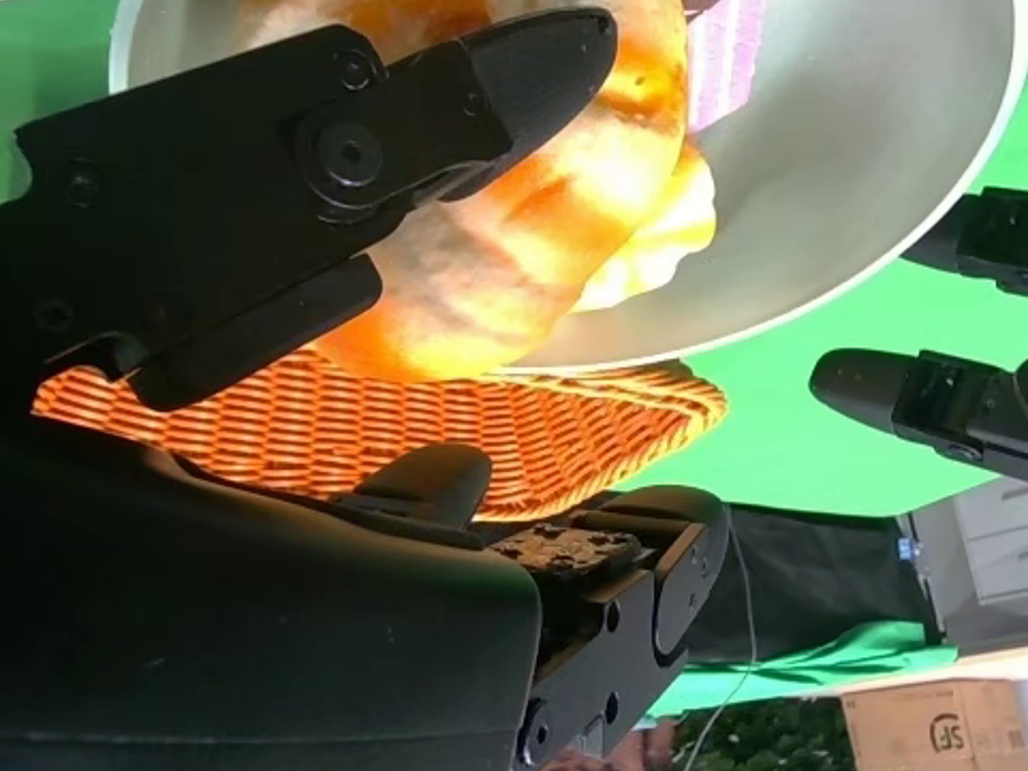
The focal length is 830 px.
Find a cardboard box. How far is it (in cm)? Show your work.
Location: (939, 748)
Endpoints: (858, 766), (1026, 742)
Apparent size = √((1026 - 858)² + (766 - 742)²) = 170 px
Actual size ≈ 39.5 cm
Distance from the camera = focal length × actual size / apparent size = 830 × 39.5 / 170 = 192.9 cm
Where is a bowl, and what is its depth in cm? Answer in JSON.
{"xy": [896, 48], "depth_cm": 23.4}
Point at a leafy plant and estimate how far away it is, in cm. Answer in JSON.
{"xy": [772, 757], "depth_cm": 367.5}
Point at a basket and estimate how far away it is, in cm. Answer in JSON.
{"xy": [302, 428], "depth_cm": 40.9}
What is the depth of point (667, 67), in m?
0.135
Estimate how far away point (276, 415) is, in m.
0.402
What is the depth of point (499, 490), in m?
0.464
